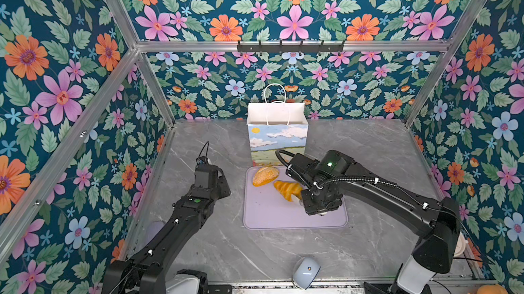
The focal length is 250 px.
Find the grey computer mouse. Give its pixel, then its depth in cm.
(306, 270), 72.6 cm
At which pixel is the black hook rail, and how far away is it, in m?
(260, 48), 0.939 m
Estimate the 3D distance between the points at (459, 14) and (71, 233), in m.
1.413
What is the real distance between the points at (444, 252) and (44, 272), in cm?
89.5
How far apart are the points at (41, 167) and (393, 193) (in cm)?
79.4
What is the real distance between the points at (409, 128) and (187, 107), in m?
1.119
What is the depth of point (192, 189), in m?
0.676
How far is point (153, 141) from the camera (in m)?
1.144
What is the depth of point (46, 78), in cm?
61.5
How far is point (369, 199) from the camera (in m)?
0.501
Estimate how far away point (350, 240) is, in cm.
87.3
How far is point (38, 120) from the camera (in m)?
0.596
